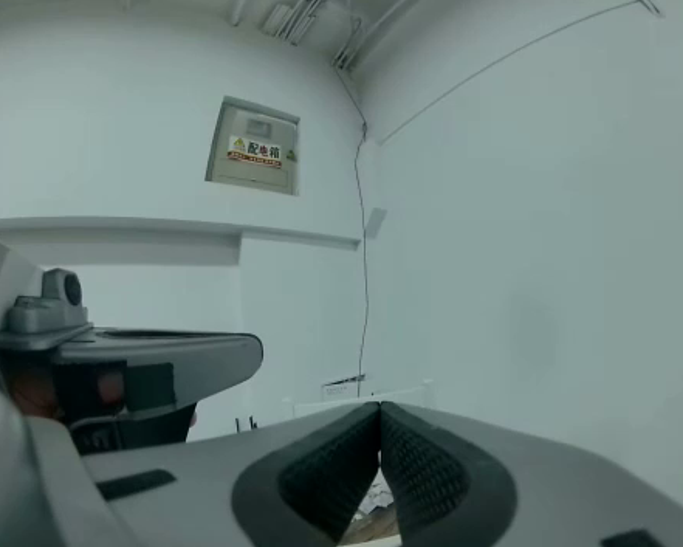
Find the distance between the surface at (377, 256) and the wall panel @ (259, 147). Round it. Tell me briefly. Answer: The distance of the surface at (377, 256) from the wall panel @ (259, 147) is about 0.86 metres.
How much depth separates the surface at (547, 319) from the wall panel @ (259, 147)? Round it. Tell me briefly. Answer: The wall panel @ (259, 147) is farther from the camera than the surface at (547, 319) by 0.55 metres.
depth from camera for the surface at (276, 313)
Round it. Tell me briefly. Answer: Looking through the camera, the surface at (276, 313) is about 1.06 metres away.
